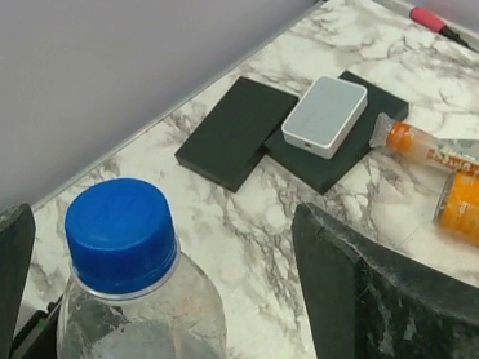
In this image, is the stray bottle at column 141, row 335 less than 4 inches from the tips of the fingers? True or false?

true

